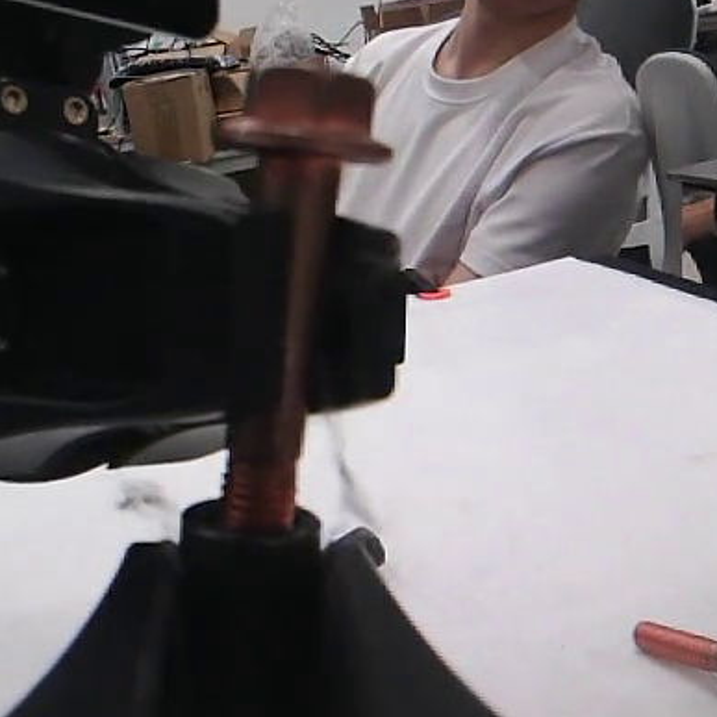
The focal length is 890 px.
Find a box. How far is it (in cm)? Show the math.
Location: (171, 106)
Opposite edges: (130, 126), (213, 113)
Apparent size = √((213 − 130)² + (126 − 113)²) = 84 px
Physical size ≈ 20.3 cm
Depth = focal length × physical size ÷ apparent size = 890 × 20.3 ÷ 84 = 215.1 cm
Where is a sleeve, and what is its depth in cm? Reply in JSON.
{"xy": [571, 199], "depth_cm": 85.3}
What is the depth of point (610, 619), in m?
0.310
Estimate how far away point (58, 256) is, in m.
0.123
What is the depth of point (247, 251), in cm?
8.9
